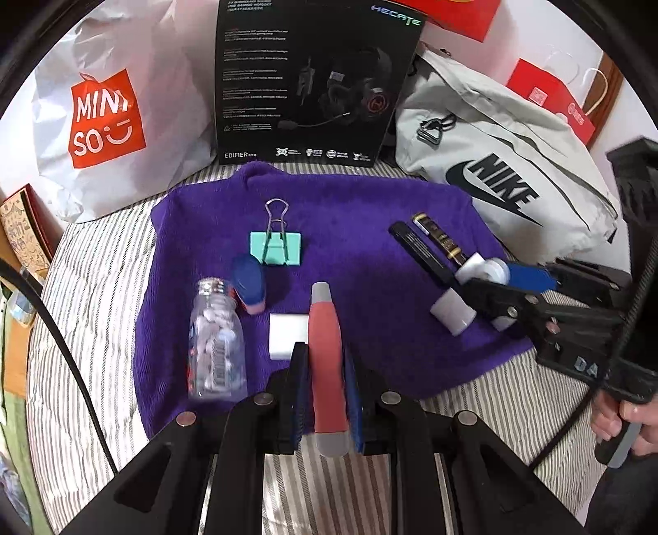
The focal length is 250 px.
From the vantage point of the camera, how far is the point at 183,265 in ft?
0.589

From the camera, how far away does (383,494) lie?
0.131 metres

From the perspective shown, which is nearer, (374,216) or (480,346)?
(480,346)

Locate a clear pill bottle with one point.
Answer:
(216,342)

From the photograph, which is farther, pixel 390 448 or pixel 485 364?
pixel 485 364

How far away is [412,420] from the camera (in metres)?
0.067

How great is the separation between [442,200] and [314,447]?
0.290 m

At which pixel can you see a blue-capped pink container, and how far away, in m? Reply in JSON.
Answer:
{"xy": [249, 284], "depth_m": 0.158}

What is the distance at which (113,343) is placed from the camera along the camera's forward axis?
0.151 metres

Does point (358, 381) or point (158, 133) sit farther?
point (158, 133)

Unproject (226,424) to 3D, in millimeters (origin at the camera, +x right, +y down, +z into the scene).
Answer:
(-30, 42, 64)

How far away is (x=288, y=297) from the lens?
19.5 centimetres

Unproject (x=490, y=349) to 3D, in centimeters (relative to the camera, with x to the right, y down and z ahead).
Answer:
(15.5, 5.9, 19.5)

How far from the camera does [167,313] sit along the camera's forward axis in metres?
0.145

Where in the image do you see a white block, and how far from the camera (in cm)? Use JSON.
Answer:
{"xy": [288, 336], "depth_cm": 15.3}

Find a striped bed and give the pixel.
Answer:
(103, 268)

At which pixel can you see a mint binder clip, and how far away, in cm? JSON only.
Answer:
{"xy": [276, 247], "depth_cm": 20.1}

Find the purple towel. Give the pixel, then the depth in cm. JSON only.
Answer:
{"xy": [350, 206], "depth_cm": 25.2}

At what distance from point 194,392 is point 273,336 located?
0.197 ft

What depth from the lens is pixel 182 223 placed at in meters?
0.190

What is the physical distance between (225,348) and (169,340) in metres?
0.038

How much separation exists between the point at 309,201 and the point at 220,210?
0.087 m

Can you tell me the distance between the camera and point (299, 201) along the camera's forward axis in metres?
0.237
